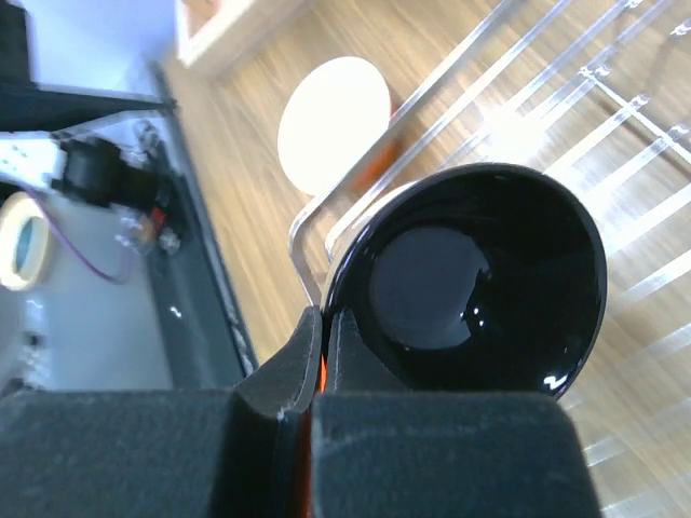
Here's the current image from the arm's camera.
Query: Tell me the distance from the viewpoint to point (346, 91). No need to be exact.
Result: Approx. 0.38m.
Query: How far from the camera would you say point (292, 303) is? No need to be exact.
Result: Approx. 0.44m.
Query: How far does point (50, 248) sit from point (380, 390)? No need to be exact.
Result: Approx. 0.99m.
